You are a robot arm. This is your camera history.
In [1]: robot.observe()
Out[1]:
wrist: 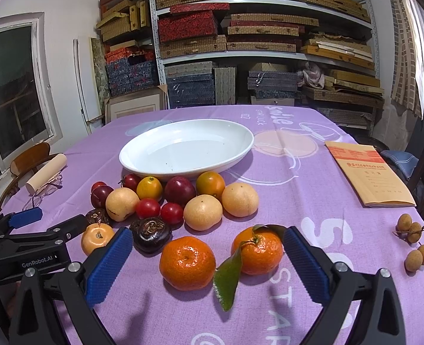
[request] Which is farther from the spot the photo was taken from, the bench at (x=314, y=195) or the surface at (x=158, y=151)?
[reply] The surface at (x=158, y=151).
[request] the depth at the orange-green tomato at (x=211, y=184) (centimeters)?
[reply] ~22.4 cm.
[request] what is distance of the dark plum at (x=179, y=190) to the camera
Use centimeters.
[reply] ~21.9 cm.
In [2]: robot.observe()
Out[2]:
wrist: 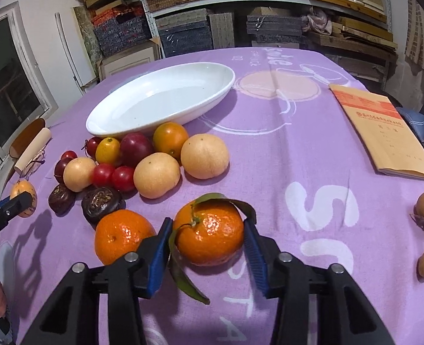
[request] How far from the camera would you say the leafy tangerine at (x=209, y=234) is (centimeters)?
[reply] ~9.6 cm.
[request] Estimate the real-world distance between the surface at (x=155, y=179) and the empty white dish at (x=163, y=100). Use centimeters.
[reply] ~20.0 cm.
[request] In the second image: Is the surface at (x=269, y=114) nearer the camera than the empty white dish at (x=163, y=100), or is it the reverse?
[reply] The surface at (x=269, y=114).
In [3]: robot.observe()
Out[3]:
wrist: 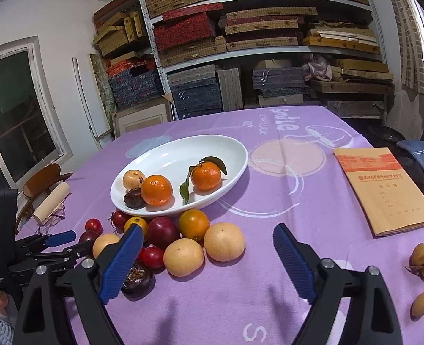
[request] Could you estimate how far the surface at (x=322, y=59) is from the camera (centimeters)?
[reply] ~103.9 cm.
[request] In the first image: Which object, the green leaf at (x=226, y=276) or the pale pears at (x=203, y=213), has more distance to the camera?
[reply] The pale pears.
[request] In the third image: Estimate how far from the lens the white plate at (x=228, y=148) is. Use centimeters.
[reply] ~35.9 cm.
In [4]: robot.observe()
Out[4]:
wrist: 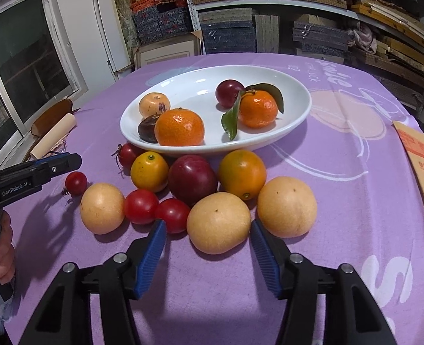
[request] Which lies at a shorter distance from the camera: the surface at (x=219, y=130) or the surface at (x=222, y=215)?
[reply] The surface at (x=222, y=215).
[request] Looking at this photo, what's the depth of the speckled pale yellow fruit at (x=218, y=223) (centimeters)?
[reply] ~10.5 cm.
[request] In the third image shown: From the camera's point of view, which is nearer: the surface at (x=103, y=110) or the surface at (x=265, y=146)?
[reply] The surface at (x=265, y=146).
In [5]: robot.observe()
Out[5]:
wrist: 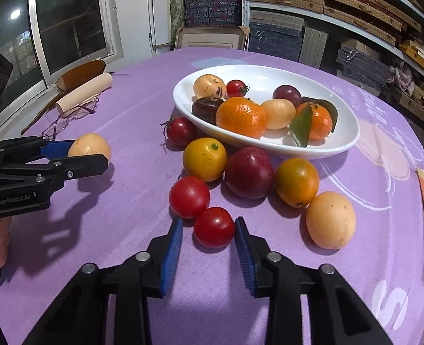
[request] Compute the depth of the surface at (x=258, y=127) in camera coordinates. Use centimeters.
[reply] ~15.5 cm.
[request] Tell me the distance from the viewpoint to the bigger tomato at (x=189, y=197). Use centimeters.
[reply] ~12.2 cm.
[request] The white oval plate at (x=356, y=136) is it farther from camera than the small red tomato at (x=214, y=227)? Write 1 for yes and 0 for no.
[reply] 1
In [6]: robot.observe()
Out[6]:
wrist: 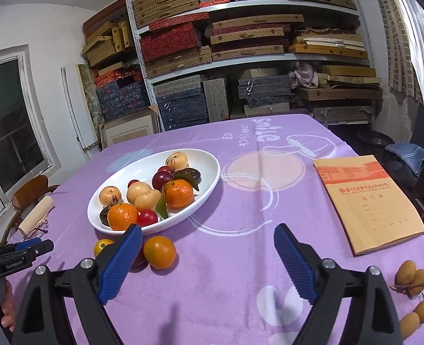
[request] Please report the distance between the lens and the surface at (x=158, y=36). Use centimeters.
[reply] ~100.6 cm.
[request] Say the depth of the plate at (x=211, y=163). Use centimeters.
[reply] ~33.7 cm.
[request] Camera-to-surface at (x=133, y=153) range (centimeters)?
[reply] ~60.8 cm.
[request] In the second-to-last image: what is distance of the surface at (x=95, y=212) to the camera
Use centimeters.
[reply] ~13.9 cm.
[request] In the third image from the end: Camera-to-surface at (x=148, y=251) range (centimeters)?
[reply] ~7.9 cm.
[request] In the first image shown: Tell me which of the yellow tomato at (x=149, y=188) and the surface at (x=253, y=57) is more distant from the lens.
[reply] The surface at (x=253, y=57).
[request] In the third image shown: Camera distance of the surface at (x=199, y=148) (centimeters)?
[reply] ~40.7 cm.
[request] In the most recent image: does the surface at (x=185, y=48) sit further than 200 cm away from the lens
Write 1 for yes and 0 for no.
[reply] 0
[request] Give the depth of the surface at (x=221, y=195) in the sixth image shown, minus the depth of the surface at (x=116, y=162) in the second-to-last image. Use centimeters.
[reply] 11.6 cm.
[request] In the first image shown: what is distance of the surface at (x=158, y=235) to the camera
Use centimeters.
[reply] ~17.3 cm.
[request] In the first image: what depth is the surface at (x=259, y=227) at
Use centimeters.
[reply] ~15.1 cm.
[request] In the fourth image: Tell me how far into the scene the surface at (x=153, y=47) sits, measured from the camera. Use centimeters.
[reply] ~118.8 cm.
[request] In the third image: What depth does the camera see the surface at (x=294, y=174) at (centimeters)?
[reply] ~28.4 cm.
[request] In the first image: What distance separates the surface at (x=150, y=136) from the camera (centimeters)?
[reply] ~40.7 cm.
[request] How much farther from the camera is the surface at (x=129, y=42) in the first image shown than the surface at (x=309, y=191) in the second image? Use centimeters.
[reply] 114.6 cm.
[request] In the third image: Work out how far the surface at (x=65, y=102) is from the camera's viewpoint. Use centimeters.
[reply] ~105.8 cm.
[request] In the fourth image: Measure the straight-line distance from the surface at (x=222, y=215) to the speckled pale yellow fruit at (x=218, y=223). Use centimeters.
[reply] ~0.6 cm.
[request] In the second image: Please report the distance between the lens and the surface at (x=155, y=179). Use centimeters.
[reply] ~14.8 cm.
